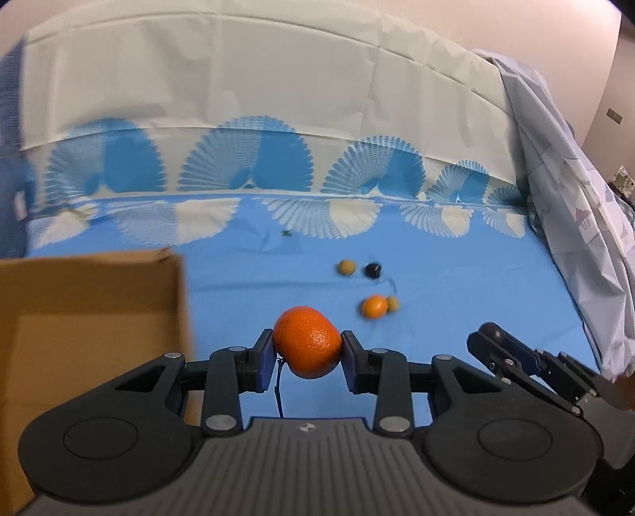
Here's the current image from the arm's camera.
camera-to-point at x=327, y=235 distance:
54.7 cm.
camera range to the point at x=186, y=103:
43.2 cm.
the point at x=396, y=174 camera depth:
65.9 cm.
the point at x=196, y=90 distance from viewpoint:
42.5 cm.
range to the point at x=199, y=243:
47.2 cm.
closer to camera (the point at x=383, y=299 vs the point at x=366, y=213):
The point at x=383, y=299.
